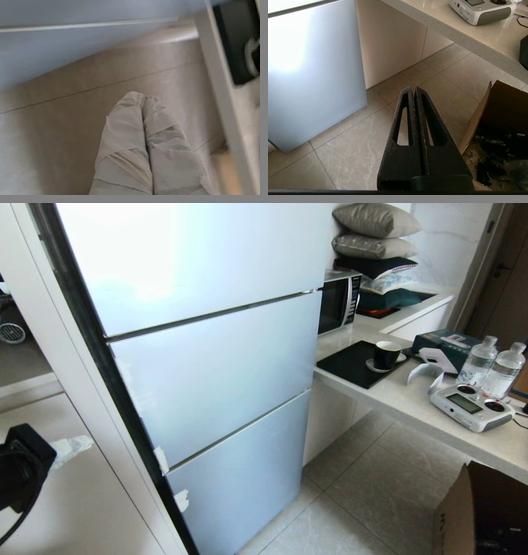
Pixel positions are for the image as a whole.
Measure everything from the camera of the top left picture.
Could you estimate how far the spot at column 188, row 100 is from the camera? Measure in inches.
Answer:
105.6
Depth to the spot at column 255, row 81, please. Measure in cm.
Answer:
97.7
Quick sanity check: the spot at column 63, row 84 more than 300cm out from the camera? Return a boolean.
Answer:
False
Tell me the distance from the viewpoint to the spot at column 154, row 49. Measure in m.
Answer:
2.454
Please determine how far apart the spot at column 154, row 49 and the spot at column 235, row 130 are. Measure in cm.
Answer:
164.7
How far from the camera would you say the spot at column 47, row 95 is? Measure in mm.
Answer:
1583
